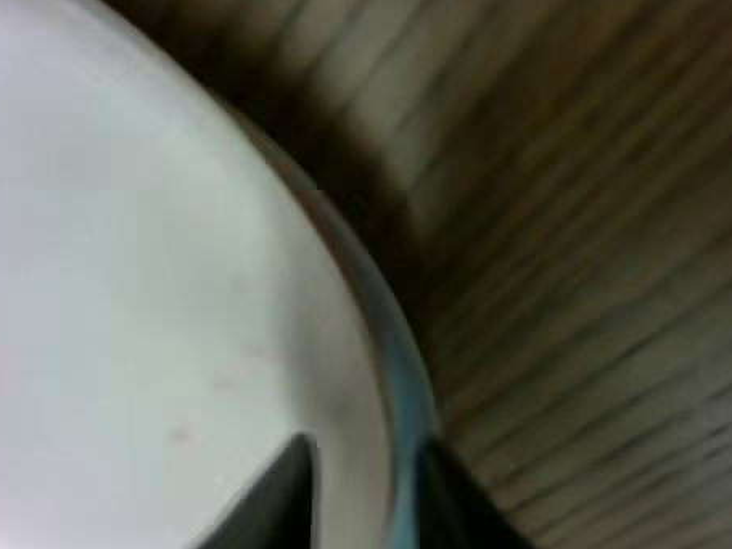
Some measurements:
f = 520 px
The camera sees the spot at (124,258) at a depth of 12.0cm.
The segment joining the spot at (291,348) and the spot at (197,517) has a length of 6.1cm.
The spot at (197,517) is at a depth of 14.1cm.
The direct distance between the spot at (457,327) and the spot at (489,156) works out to 3.7cm.
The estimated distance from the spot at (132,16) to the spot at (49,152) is 3.6cm.
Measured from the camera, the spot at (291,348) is 11.9cm away.
